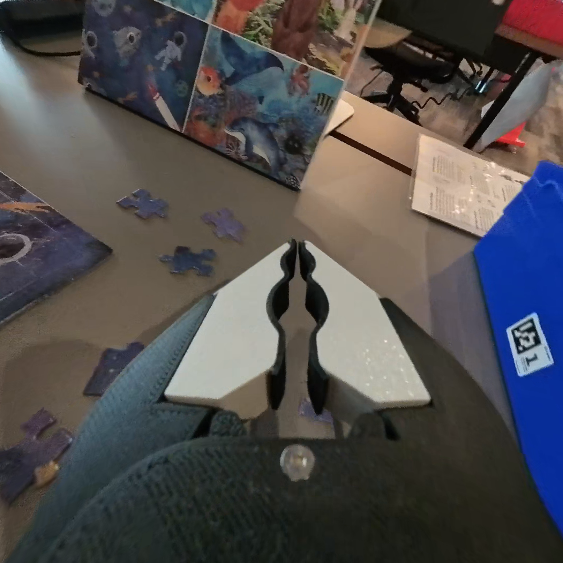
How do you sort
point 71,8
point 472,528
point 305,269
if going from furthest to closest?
point 71,8, point 305,269, point 472,528

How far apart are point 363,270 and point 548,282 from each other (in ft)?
0.441

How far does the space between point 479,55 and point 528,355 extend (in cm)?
26.9

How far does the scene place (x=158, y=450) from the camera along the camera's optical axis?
58mm

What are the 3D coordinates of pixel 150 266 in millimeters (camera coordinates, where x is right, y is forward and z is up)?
(-100, 223, 13)

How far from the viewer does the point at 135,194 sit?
26.2 cm

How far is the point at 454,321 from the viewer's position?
9.51 inches

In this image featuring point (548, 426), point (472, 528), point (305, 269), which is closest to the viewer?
point (472, 528)

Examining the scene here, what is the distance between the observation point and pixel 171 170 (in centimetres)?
29.1

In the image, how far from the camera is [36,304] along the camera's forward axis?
194mm

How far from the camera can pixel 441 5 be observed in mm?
233

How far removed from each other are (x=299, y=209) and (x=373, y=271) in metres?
0.100

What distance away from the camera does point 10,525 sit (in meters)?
0.138

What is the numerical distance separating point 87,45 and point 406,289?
44.1cm

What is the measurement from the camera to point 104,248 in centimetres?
22.5

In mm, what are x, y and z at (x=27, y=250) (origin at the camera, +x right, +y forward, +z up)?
(-181, 214, 23)

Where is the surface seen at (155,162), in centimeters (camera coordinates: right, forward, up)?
(-12.9, 29.3, 12.4)

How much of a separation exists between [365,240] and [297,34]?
0.206 m

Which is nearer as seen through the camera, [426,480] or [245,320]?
[426,480]

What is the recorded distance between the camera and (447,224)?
0.320 metres

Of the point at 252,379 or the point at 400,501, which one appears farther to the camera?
the point at 252,379

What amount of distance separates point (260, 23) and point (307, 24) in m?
0.047
